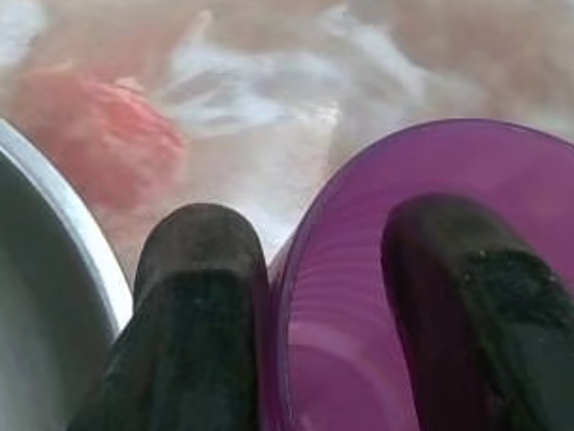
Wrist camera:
Of pixel (59, 104) and pixel (64, 241), the camera is farther from pixel (59, 104).
The z-distance from the camera to pixel (247, 136) is 21.0cm.
The depth at pixel (413, 285) is 9.3cm.
From the viewpoint of this photo, pixel (428, 85) is 23.5cm away.
Pixel (239, 31) is at a depth of 22.8cm.
As the crow flies, pixel (247, 136) to pixel (59, 104) is 5.2cm.
Relative to the camera, pixel (326, 21) sits at a depth of 23.9cm.
